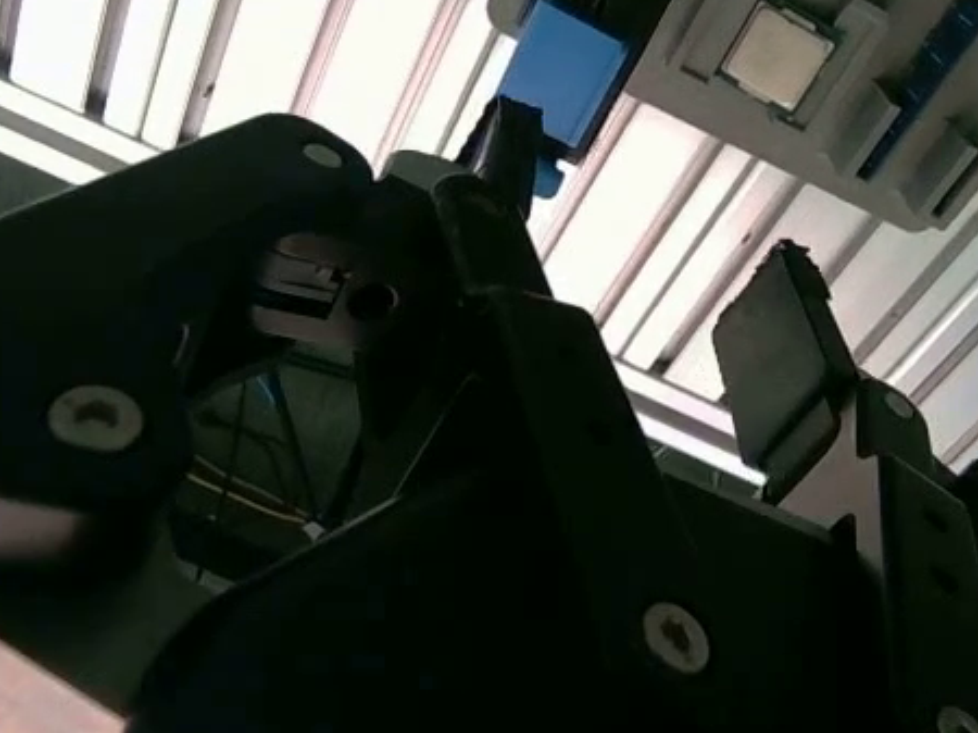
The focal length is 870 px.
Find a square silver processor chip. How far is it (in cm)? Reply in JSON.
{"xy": [779, 53], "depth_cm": 32.4}
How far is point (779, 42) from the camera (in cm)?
32.2
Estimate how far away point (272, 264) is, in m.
0.10
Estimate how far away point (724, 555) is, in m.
0.09
